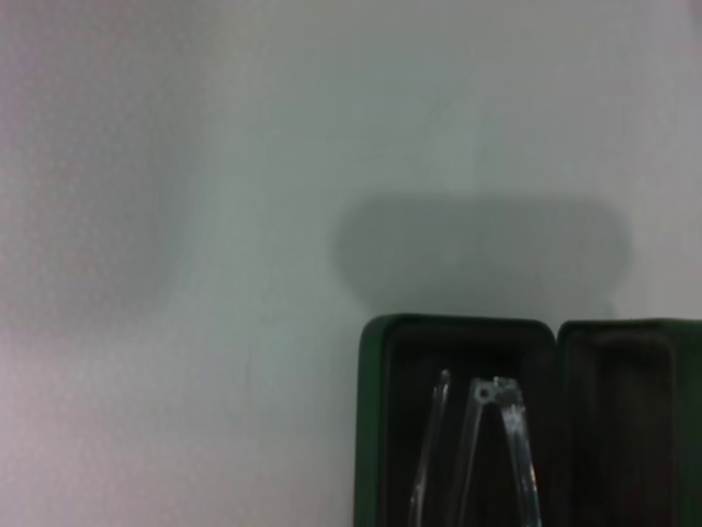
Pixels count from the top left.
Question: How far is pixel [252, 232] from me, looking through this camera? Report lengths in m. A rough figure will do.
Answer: 0.21 m

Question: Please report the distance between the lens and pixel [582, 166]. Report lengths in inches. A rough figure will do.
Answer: 10 in

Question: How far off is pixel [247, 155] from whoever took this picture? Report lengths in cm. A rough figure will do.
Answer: 21 cm

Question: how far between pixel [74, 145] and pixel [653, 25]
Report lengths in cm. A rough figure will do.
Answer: 22 cm

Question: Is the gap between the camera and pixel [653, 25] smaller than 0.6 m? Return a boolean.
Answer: true

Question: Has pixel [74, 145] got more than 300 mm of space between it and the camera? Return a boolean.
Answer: false

